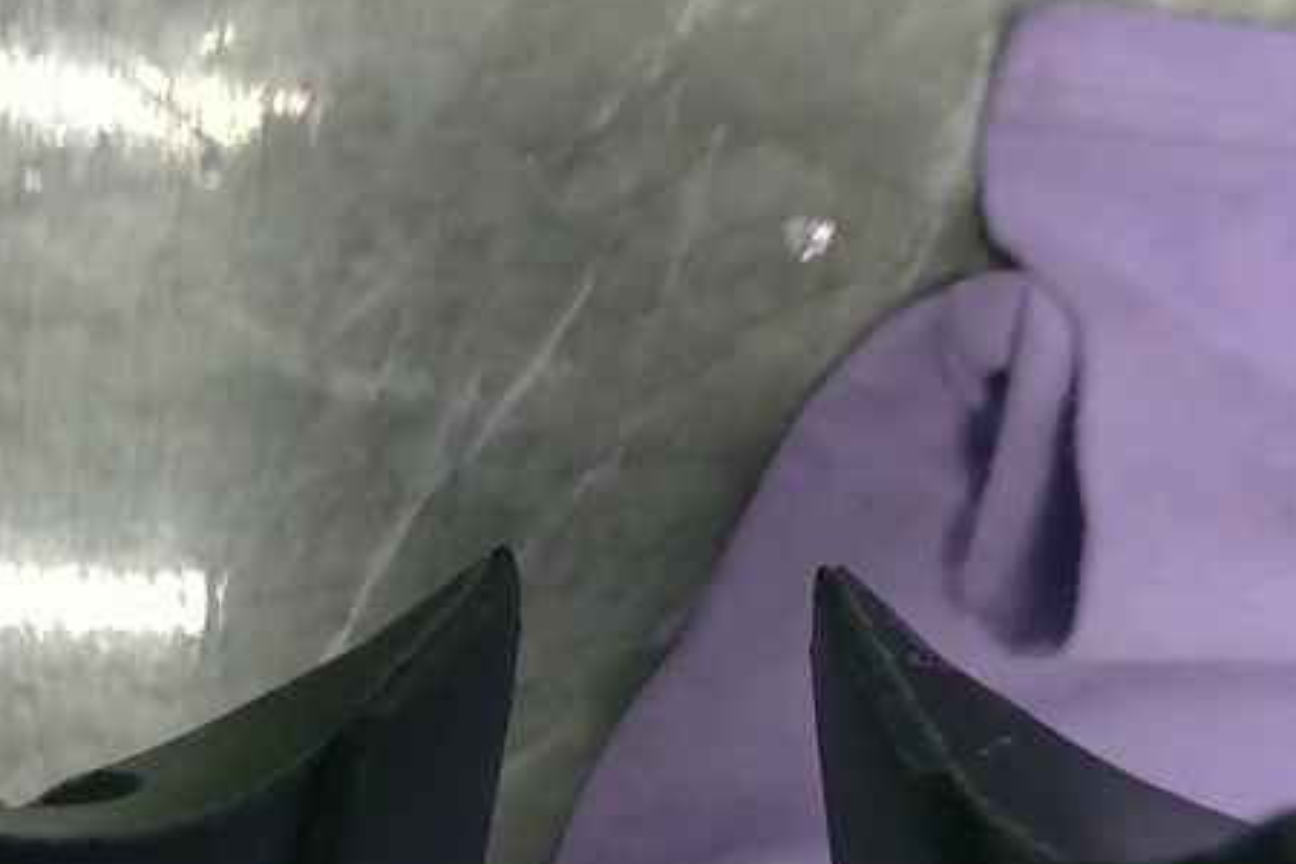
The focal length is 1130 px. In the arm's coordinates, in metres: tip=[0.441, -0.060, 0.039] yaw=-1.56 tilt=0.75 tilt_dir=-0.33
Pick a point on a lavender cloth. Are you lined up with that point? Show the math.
Lavender cloth: at (1251, 482)
Where the gripper would land if it went straight down: (621, 540)
Error right in the image ≈ 0.105 m
Error up in the image ≈ 0.006 m
Image right, in the arm's axes = (cos(yaw), sin(yaw)) = (cos(-1.56), sin(-1.56)) = (0.011, -1.000)
Image up, in the arm's axes = (-sin(yaw), cos(yaw)) = (1.000, 0.011)
Move = error right × image right + error up × image up = 0.105 × (0.011, -1.000) + 0.006 × (1.000, 0.011) = (0.007, -0.105) m
Target = tip + move = (0.441, -0.060) + (0.007, -0.105) = (0.448, -0.165) m
Length of the move = √(0.007² + (-0.105)²) = 0.105 m
Lined up (within 0.02 m)? 0.105 ≥ 0.02, so no
